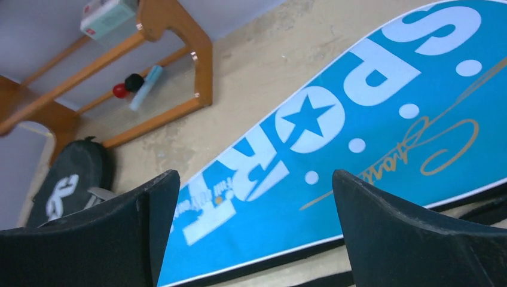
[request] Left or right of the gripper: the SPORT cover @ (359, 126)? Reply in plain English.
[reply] With respect to the fingers, the SPORT cover @ (359, 126) is located on the right.
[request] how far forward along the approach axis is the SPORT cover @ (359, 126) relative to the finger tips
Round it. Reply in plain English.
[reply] The forward distance from the fingertips along the gripper's pointing direction to the SPORT cover @ (359, 126) is 0.12 meters.
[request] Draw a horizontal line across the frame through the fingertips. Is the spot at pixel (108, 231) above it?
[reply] No.
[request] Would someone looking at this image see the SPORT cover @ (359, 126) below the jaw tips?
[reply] No.
